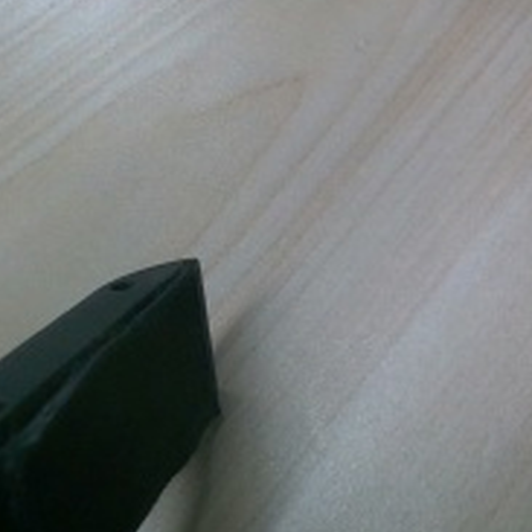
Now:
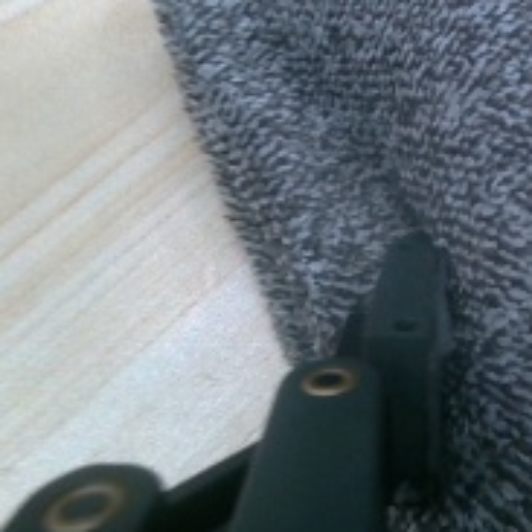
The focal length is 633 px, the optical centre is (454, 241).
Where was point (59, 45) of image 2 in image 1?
[107, 166]
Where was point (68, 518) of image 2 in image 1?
on the gripper
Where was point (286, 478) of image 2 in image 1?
on the gripper
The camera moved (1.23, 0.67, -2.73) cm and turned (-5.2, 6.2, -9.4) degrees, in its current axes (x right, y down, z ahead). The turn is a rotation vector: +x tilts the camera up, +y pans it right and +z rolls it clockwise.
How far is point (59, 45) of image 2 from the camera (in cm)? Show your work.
Same point in image 1: (107, 166)
Lens distortion: small
Corrected for the turn = (107, 166) rotated by (5.2, -6.2, 9.4) degrees = (28, 33)
Shift in x = 28 − 59 = -31 px
Pixels from centre = 28 − 454 = -426 px
Depth = (focal length × move right − pixels from centre × move ahead) / shift = (633 × 1.23 − (-426) × (-2.73)) / (-31) = (778.59 − 1162.98) / (-31) = -384.39 / (-31) = 12.4 cm
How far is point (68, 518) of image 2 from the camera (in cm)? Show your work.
Same point in image 1: it moves with the camera, so can't triangulate
Estimated depth ≈ 5.4 cm
